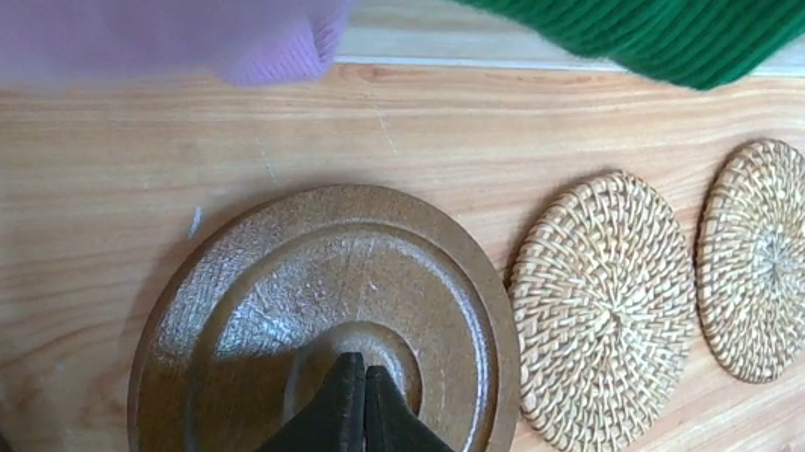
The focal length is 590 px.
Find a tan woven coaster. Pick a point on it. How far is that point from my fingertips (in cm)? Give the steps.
Where the fingertips would meet: pixel (363, 372), depth ≈ 14.9 cm
Tan woven coaster: pixel (604, 271), depth ≈ 20.0 cm
Forward = object depth - fingertip depth = 20.0 - 14.9 = 5.1 cm
Right of the fingertips ≈ 8.2 cm
Down from the fingertips ≈ -2.8 cm
Total distance = √(forward² + right² + down²) = √(5.1² + 8.2² + (-2.8)²) = 10.1 cm
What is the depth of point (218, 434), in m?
0.14
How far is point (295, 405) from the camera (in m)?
0.14
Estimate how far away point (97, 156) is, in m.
0.12
